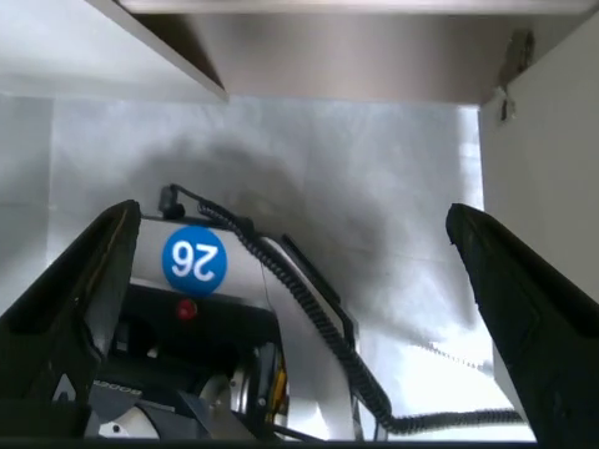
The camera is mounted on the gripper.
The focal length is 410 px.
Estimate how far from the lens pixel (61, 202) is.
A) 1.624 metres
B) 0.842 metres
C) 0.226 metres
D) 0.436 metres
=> B)
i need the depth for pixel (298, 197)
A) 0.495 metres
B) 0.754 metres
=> B)
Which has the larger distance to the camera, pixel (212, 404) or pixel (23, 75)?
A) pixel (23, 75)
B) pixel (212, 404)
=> A)
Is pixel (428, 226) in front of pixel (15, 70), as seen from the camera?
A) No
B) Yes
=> A)
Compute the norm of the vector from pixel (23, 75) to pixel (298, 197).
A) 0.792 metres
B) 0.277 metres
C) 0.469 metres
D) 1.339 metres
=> C)
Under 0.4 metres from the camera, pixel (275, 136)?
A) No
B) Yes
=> A)
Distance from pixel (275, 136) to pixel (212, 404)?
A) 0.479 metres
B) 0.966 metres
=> A)
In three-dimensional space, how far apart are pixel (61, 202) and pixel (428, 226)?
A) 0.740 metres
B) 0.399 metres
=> A)
